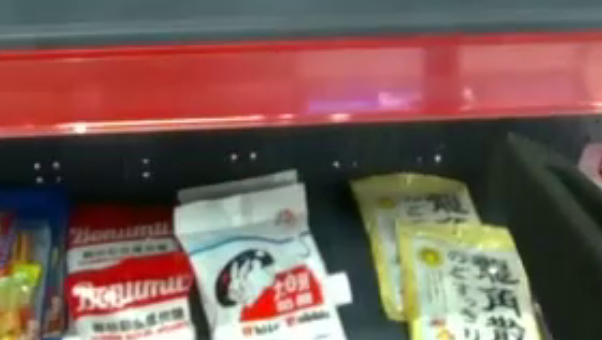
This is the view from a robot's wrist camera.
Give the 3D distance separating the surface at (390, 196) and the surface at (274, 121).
My estimate is 499 millimeters.

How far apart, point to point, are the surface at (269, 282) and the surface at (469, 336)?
Roughly 194 millimeters.

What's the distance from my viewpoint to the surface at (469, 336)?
703 millimeters, roughly.

